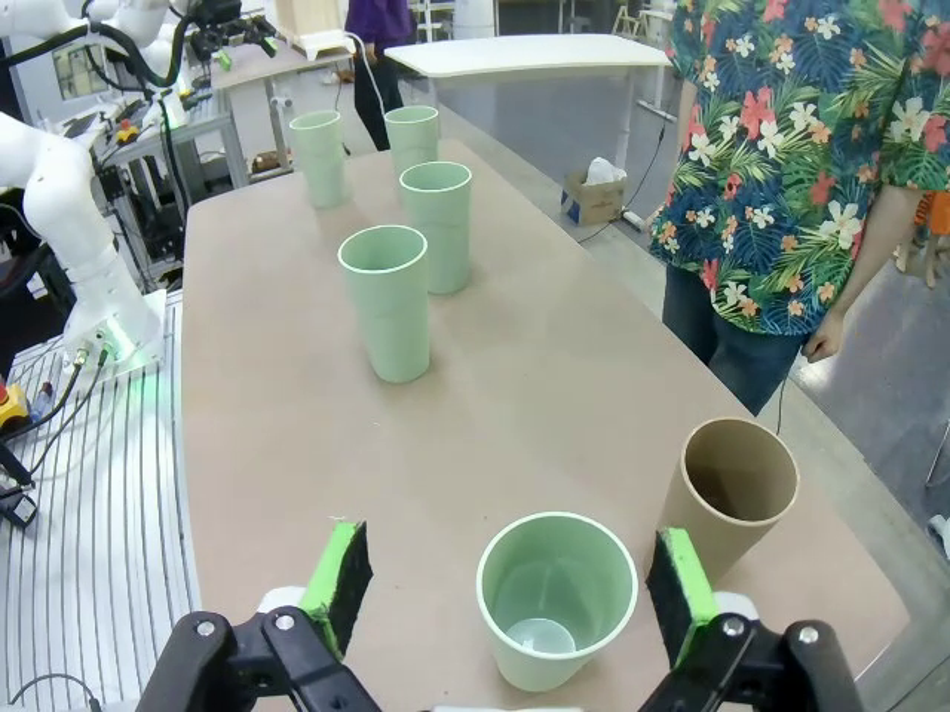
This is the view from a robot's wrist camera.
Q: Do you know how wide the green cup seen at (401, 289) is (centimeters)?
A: 7.4
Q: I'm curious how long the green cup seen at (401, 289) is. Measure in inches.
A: 6.8
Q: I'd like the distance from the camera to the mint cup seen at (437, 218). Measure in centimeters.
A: 62.4
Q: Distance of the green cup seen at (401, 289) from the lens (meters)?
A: 0.505
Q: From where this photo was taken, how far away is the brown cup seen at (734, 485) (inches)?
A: 14.7
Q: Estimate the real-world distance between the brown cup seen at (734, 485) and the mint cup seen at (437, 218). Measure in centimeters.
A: 44.7
